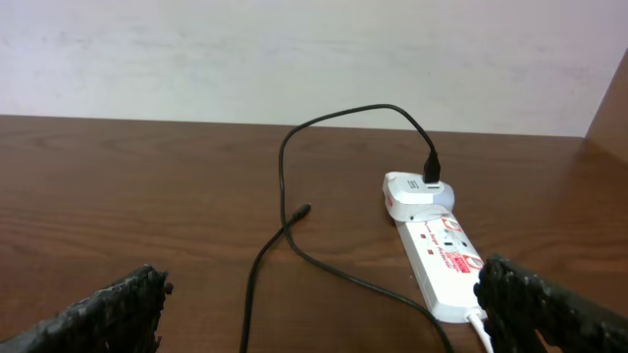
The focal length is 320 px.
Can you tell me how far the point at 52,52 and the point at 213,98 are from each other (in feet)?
0.914

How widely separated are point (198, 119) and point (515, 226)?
21.24 inches

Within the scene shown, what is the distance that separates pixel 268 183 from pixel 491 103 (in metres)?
0.453

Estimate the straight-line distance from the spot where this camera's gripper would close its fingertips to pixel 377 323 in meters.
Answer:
0.201

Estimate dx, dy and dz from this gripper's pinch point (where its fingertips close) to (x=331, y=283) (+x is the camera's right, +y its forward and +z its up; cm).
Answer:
(1.9, 20.4, -6.7)

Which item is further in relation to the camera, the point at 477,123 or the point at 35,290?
the point at 477,123

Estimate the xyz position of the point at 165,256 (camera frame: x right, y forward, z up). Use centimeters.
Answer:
(-14.7, 31.9, -8.2)

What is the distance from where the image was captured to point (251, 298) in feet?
0.918

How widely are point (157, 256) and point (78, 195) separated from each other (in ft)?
0.553

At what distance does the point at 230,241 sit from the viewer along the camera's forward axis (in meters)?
0.340

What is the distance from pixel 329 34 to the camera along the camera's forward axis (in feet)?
1.749

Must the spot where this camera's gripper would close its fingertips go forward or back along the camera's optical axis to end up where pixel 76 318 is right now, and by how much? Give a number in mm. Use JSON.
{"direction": "back", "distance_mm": 29}

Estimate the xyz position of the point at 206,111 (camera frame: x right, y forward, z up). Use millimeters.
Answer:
(-196, 598, 120)

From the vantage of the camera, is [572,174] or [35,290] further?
[572,174]

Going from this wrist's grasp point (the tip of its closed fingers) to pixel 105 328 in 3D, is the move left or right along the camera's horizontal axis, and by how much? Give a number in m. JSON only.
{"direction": "left", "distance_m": 0.045}

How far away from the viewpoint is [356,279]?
0.987 ft

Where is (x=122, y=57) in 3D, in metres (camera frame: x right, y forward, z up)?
(-0.327, 0.548, 0.204)

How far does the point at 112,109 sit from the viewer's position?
1.950ft

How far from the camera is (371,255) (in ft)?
1.089

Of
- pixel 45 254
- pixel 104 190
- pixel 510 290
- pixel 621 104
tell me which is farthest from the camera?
pixel 621 104

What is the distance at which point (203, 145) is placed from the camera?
52.5cm

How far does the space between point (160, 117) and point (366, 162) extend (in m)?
0.397

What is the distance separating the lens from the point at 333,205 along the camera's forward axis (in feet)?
1.322

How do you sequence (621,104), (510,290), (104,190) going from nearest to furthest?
1. (510,290)
2. (104,190)
3. (621,104)

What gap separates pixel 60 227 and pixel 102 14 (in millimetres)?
367

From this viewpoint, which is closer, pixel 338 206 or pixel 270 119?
pixel 338 206

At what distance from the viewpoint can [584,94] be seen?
1.933ft
